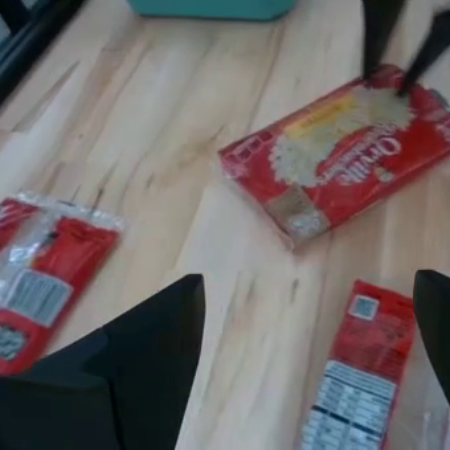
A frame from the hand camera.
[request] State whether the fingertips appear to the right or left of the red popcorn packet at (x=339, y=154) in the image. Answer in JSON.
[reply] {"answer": "left"}
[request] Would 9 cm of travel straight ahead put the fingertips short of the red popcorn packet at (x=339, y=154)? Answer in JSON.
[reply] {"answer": true}
